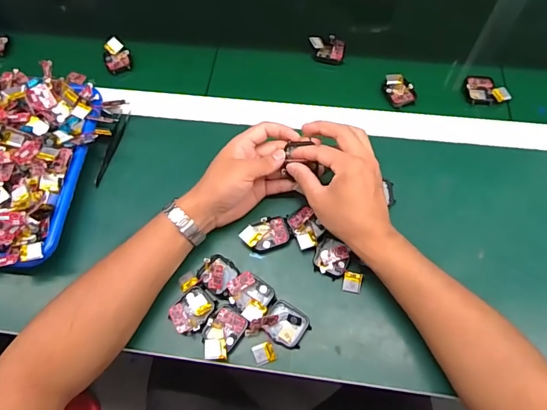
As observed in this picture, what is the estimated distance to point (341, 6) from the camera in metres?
1.01

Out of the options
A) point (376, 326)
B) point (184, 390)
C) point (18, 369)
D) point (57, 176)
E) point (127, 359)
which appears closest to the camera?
point (18, 369)

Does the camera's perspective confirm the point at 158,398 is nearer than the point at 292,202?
No

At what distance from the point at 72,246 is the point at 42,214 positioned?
0.168ft

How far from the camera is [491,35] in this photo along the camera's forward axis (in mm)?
857

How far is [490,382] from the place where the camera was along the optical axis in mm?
338

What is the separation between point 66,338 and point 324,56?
471mm

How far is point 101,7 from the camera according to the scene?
130.6 centimetres

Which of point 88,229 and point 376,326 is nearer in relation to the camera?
point 376,326

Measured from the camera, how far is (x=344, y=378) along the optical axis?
405 mm

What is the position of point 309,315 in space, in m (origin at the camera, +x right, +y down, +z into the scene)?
(0.038, 0.117, 0.428)

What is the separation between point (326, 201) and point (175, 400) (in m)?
0.42

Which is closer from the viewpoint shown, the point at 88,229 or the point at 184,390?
the point at 88,229

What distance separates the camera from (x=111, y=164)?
51.5 centimetres

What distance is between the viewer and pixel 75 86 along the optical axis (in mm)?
522

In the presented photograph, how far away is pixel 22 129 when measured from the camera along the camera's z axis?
0.46m

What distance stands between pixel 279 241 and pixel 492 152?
0.917 feet

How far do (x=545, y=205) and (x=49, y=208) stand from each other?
0.57m

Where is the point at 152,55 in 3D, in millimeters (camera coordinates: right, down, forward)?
(-176, -217, 587)

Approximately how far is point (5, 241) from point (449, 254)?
0.49 m

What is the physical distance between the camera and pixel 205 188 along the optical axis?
42.4 centimetres

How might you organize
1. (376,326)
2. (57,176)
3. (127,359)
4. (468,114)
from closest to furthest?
1. (376,326)
2. (57,176)
3. (468,114)
4. (127,359)

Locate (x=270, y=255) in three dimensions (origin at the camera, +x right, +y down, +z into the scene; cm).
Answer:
(-0.3, 5.8, 46.1)
